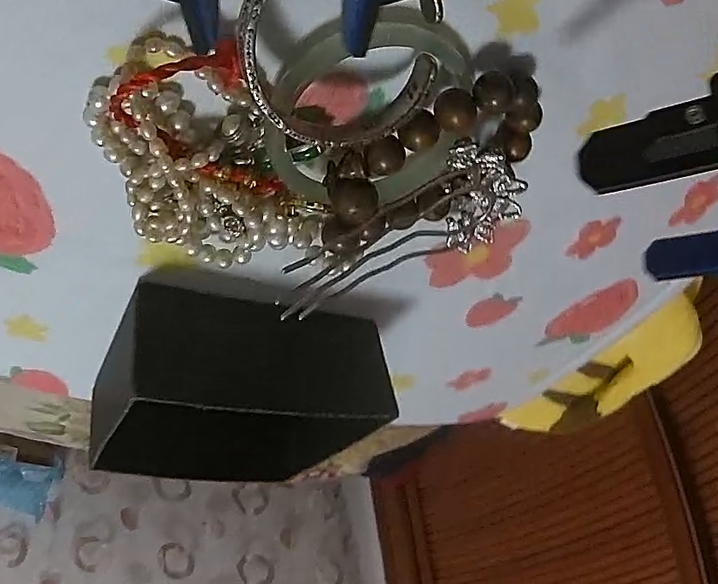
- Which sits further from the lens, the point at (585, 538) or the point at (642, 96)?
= point at (585, 538)
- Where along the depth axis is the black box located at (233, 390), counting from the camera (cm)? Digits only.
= 21.9
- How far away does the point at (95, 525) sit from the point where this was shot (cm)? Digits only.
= 173.1
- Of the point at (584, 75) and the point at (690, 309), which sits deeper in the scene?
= point at (690, 309)
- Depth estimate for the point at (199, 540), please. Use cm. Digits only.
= 191.8
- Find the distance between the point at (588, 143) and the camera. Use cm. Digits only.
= 14.1
